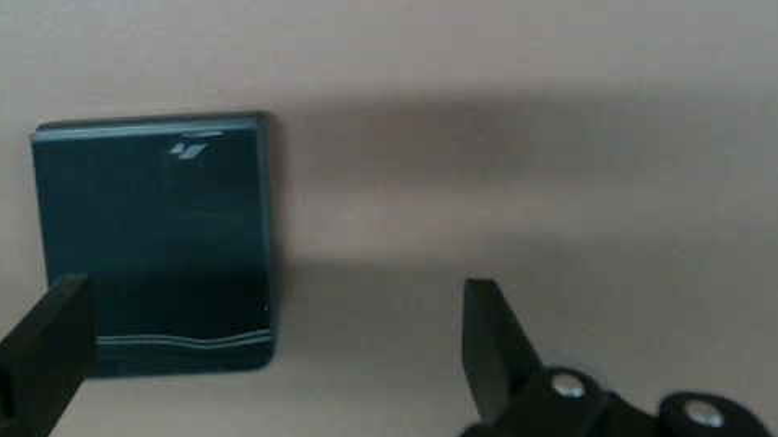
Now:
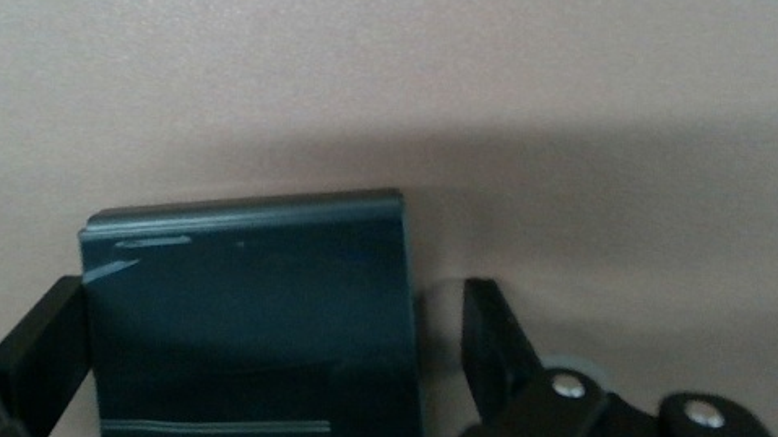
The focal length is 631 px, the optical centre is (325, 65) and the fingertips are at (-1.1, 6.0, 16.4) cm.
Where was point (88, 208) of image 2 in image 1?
[37, 120]
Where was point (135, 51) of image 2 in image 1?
[73, 6]
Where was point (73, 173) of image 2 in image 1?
[25, 95]
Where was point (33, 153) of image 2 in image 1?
out of view
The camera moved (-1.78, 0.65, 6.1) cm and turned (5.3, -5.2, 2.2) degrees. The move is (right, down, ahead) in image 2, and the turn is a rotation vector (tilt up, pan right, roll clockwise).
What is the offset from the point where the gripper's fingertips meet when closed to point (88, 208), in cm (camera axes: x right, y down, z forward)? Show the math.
In image 1: (37, 120)
Lens distortion: small
Corrected for the turn = (37, 120) rotated by (-5.3, 5.2, -2.2) degrees = (104, 186)
Parallax in y = 186 - 208 = -22 px
Pixels from centre = 186 - 65 = 121 px
Depth = (focal length * move down - pixels from centre * move ahead) / parallax = (631 * 0.65 - 121 * 6.1) / (-22) = (410.15 - 738.1) / (-22) = -327.95 / (-22) = 14.9 cm
Right of the camera = (x - centre x) * depth / focal length = (88 - 325) * 14.9 / 631 = -5.6 cm
Down from the camera = (y - centre y) * depth / focal length = (208 - 65) * 14.9 / 631 = 3.4 cm
From the fingertips = (right, down, depth) - fingertips = (-5.6, 3.4, 14.9) - (-1.1, 6.0, 16.4) = (-4.5, -2.6, -1.5) cm
If I closed now, would that point be between the fingertips? no
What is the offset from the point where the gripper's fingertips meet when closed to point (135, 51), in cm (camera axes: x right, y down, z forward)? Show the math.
In image 1: (73, 6)
Lens distortion: small
Corrected for the turn = (73, 6) rotated by (-5.3, 5.2, -2.2) degrees = (137, 74)
Parallax in y = 74 - 51 = 23 px
Pixels from centre = 74 - 65 = 9 px
Depth = (focal length * move down - pixels from centre * move ahead) / parallax = (631 * 0.65 - 9 * 6.1) / 23 = (410.15 - 54.9) / 23 = 355.25 / 23 = 15.4 cm
Right of the camera = (x - centre x) * depth / focal length = (135 - 325) * 15.4 / 631 = -4.6 cm
Down from the camera = (y - centre y) * depth / focal length = (51 - 65) * 15.4 / 631 = -0.3 cm
From the fingertips = (right, down, depth) - fingertips = (-4.6, -0.3, 15.4) - (-1.1, 6.0, 16.4) = (-3.5, -6.3, -1.0) cm
If I closed now, would that point be between the fingertips? no
